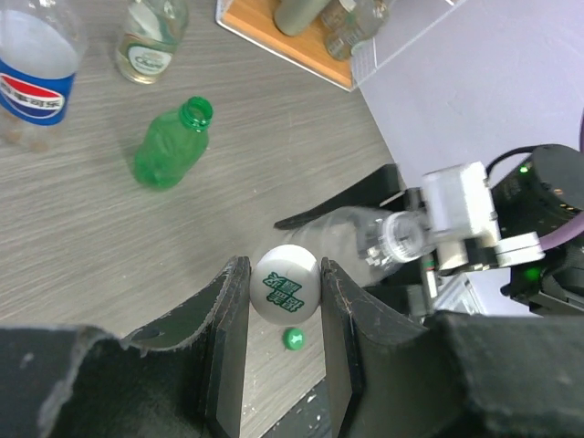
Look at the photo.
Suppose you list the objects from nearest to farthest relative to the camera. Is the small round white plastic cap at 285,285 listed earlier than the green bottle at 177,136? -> yes
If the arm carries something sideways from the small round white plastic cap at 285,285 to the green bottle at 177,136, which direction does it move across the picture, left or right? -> left
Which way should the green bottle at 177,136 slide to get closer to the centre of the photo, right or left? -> right
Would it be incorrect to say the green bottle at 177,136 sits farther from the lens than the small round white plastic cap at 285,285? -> no
